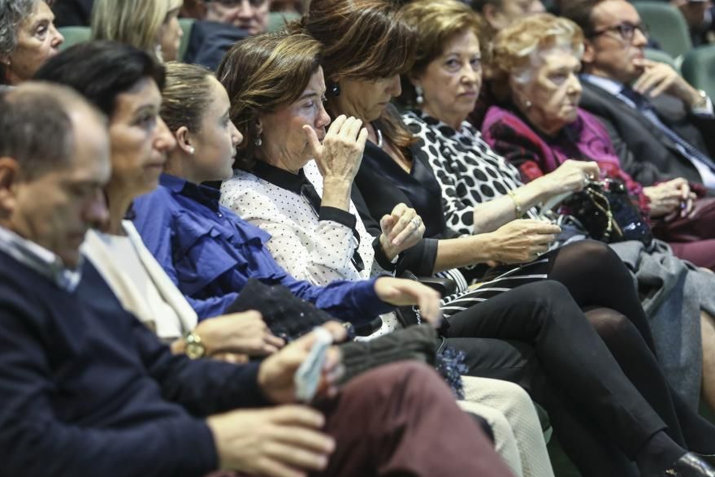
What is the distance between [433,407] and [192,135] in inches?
62.3

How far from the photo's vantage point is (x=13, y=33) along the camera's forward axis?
22.1 feet

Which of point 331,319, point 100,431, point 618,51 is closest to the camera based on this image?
point 100,431

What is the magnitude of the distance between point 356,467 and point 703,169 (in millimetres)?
5674

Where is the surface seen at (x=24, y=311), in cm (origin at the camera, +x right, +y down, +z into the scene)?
(-46, 10, 340)

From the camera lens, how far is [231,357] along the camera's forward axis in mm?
4252

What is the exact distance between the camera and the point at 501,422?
16.9 feet

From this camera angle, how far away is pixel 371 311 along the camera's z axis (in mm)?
5055

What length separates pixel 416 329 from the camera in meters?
4.45

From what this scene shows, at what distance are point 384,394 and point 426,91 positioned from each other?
390 cm

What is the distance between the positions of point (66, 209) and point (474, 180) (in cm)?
379

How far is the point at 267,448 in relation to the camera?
3.56m

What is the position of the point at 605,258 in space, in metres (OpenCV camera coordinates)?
(0.65, 0.05, 6.43)

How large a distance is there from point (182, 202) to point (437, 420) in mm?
1511

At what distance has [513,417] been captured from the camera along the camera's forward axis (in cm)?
543

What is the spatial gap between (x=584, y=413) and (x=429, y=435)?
2321 millimetres

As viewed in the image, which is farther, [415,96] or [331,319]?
[415,96]

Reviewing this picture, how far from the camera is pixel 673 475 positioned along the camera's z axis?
5.63 m

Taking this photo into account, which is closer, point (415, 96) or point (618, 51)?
point (415, 96)

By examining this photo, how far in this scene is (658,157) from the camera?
9102 millimetres

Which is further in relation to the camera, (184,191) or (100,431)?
(184,191)

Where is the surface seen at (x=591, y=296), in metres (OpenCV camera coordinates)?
(0.61, 0.15, 6.46)

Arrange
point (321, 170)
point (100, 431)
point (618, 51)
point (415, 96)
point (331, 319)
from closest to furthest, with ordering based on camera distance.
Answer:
1. point (100, 431)
2. point (331, 319)
3. point (321, 170)
4. point (415, 96)
5. point (618, 51)
